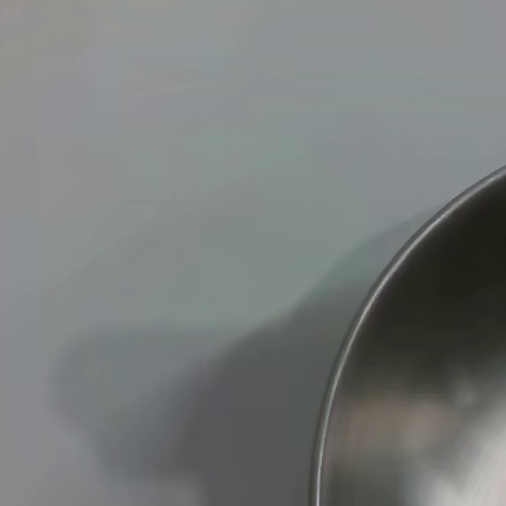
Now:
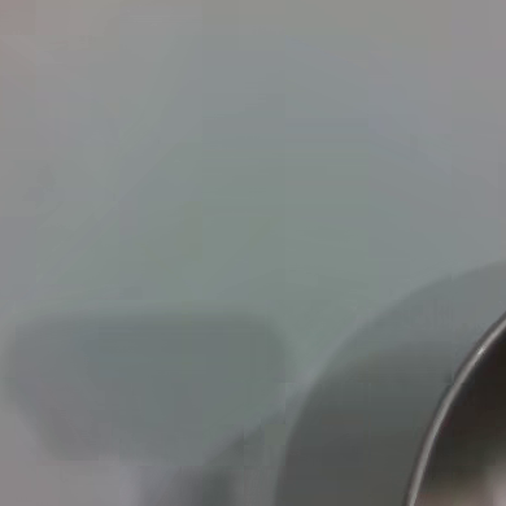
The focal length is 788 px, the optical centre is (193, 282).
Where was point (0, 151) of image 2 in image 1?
[57, 119]
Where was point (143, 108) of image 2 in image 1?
[199, 77]
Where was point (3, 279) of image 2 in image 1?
[57, 243]
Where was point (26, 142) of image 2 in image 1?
[82, 110]
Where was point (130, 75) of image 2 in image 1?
[186, 46]
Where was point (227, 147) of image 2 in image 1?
[283, 115]
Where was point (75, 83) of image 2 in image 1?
[132, 53]
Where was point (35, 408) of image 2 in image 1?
[87, 369]
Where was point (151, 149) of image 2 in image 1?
[206, 118]
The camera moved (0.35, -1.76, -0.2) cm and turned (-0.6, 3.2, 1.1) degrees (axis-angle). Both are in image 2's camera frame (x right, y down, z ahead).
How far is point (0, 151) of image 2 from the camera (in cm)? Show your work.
Same point in image 1: (57, 119)
Lens distortion: small
Without the rotation = (57, 119) rotated by (0.6, -3.2, -1.1) degrees = (8, 112)
Parallax in y = 112 - 151 = -39 px
Pixels from centre = 112 - 282 = -170 px
Depth = (focal length * move down - pixels from centre * move ahead) / parallax = (788 * (-1.76) - (-170) * (-0.2)) / (-39) = (-1386.88 - 34) / (-39) = -1420.88 / (-39) = 36.4 cm
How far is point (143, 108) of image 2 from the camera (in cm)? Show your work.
Same point in image 1: (199, 77)
Lens distortion: small
Without the rotation = (199, 77) rotated by (0.6, -3.2, -1.1) degrees = (151, 68)
Parallax in y = 68 - 108 = -40 px
Pixels from centre = 68 - 282 = -214 px
Depth = (focal length * move down - pixels from centre * move ahead) / parallax = (788 * (-1.76) - (-214) * (-0.2)) / (-40) = (-1386.88 - 42.8) / (-40) = -1429.68 / (-40) = 35.7 cm
